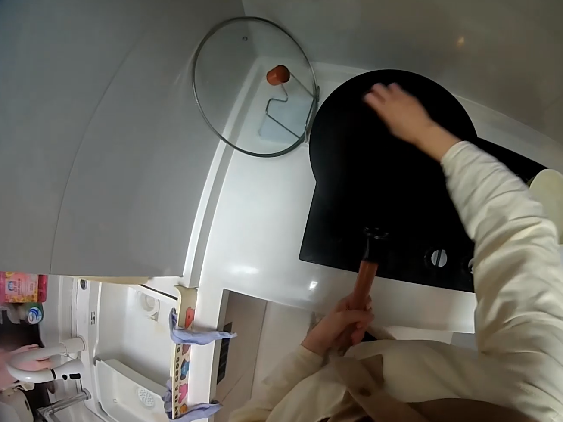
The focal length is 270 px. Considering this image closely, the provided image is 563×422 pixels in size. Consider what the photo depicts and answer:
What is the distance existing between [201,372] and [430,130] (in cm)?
70.3

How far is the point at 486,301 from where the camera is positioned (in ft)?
0.76

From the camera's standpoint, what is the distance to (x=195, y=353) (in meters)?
0.56

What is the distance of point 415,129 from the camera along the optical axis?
0.36 m

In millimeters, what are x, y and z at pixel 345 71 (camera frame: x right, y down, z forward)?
(155, -378, 628)

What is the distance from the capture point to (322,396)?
27.8 centimetres

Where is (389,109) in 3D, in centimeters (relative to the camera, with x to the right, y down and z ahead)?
(16.8, -16.9, 38.4)

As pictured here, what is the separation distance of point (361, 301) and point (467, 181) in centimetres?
26.3

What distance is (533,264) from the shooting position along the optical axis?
0.595 ft

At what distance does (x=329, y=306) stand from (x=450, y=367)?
1.022ft

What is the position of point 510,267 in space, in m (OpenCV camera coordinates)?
(0.257, 0.063, 0.213)

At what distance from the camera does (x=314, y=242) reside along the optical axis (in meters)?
0.56

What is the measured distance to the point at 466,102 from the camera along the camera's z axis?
0.52m

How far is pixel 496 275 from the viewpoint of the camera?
0.23 meters

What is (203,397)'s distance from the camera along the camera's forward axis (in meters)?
0.53
